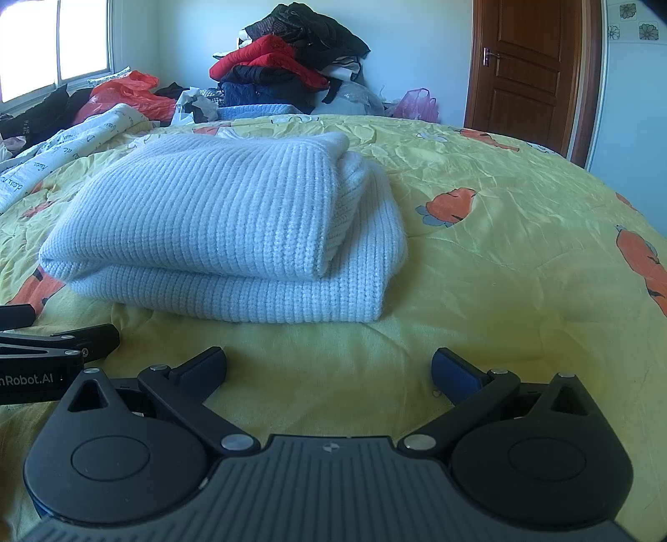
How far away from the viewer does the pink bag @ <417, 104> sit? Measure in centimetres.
167.4 cm
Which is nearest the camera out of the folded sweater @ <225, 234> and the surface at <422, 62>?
the folded sweater @ <225, 234>
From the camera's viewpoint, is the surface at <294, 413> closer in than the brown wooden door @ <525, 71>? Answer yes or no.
yes
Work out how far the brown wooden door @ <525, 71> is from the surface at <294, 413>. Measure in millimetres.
2467 mm
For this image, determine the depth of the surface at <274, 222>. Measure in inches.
5.2 in
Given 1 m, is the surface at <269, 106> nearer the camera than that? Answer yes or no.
yes
